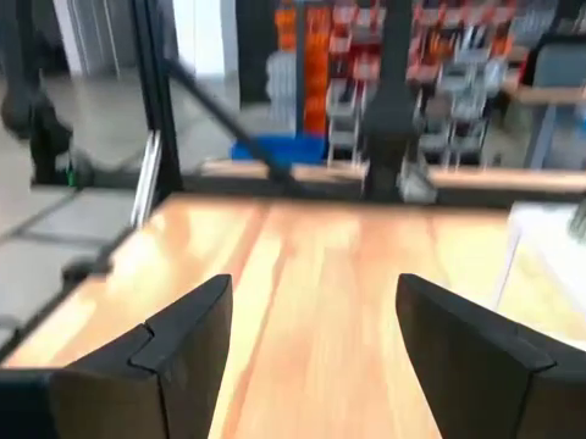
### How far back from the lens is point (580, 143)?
~336.0 cm

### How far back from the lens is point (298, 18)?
~246.7 cm

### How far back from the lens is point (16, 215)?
~238.6 cm

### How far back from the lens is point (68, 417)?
~3.7 cm

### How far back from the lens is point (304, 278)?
~47.8 cm

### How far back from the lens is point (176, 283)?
~47.3 cm

